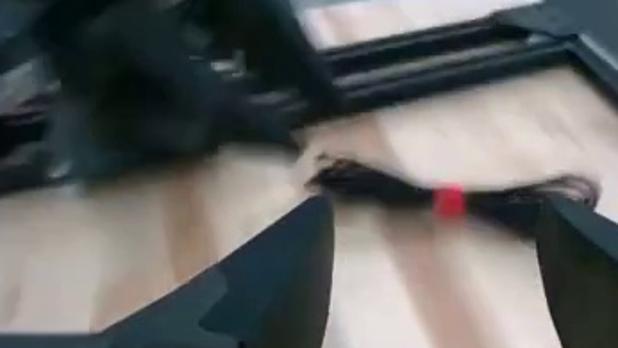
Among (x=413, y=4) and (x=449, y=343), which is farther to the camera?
(x=413, y=4)

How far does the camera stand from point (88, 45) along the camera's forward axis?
21.1cm

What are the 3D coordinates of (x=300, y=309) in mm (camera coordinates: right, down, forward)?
(-1, 18, 82)

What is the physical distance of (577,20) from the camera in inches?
18.08

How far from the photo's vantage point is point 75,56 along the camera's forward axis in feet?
0.71

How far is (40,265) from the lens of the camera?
348 millimetres

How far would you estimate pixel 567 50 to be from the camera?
441 mm

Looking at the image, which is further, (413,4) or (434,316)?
(413,4)

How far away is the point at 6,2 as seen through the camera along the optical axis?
19.8cm

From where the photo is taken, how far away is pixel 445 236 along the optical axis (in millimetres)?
342

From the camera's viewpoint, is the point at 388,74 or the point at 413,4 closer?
the point at 388,74

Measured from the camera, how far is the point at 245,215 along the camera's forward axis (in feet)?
1.19

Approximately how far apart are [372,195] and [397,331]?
8.9cm

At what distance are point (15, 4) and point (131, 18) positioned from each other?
0.04 metres

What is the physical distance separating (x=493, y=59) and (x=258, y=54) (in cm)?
26.6

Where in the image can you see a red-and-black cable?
(450, 198)

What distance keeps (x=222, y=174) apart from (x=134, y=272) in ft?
0.27

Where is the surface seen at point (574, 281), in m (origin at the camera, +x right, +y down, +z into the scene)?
(0.040, 0.016, 0.085)
